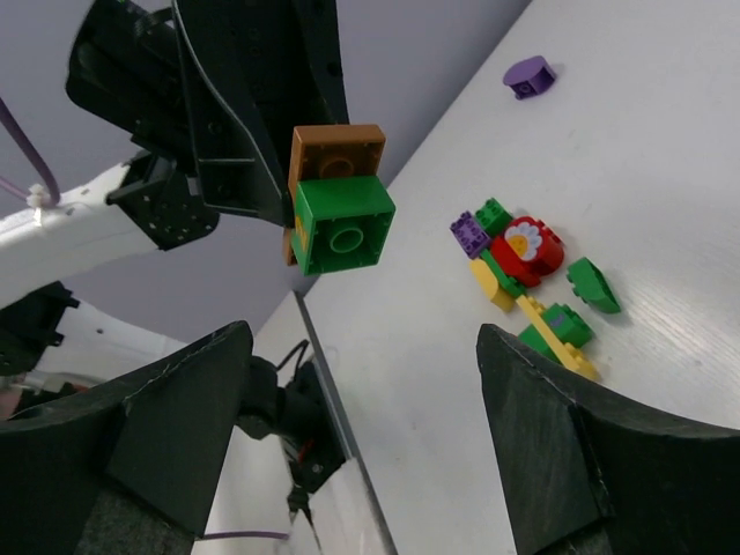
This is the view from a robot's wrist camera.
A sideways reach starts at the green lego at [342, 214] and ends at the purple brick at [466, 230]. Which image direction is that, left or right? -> right
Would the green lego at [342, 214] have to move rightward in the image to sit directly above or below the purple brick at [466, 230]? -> yes
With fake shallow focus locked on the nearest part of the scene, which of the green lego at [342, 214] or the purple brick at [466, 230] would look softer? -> the purple brick
